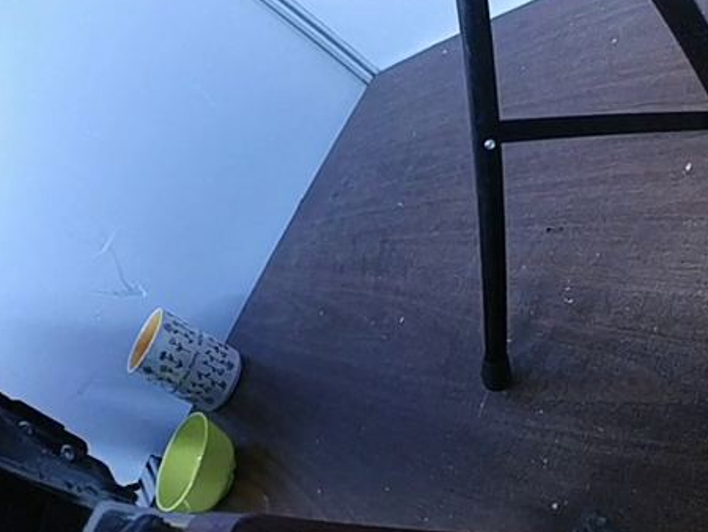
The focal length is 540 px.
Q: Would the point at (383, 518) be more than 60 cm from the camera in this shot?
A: no
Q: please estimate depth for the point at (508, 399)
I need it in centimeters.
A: 30.8 cm
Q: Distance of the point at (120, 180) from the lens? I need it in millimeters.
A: 708 mm
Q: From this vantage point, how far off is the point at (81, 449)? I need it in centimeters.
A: 21.3 cm
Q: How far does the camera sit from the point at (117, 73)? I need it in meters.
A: 0.698 m
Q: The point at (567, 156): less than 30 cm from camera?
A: no
